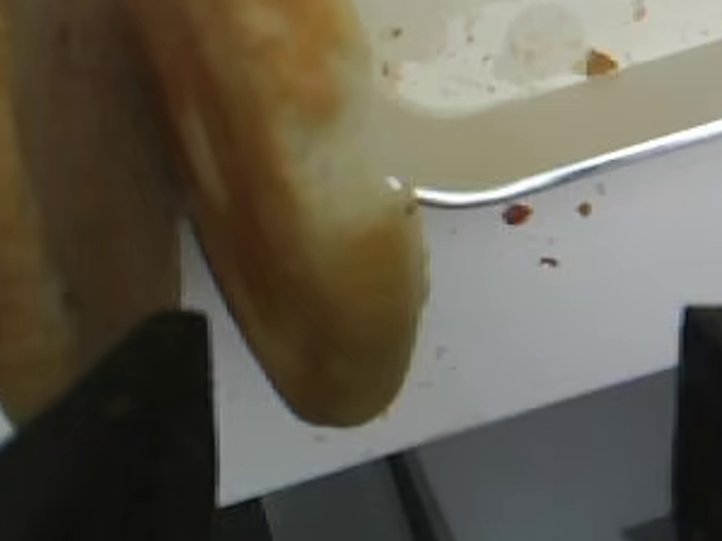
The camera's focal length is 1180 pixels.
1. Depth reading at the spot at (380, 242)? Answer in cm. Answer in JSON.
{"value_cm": 14.5}
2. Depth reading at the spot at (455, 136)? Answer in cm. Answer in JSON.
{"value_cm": 23.2}
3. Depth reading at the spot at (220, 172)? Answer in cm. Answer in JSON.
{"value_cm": 16.7}
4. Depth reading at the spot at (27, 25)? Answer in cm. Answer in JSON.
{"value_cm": 15.4}
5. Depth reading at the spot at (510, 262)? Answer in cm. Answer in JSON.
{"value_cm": 25.2}
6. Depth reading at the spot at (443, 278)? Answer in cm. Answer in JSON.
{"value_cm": 25.2}
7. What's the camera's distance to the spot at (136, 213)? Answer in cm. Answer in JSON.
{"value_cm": 19.0}
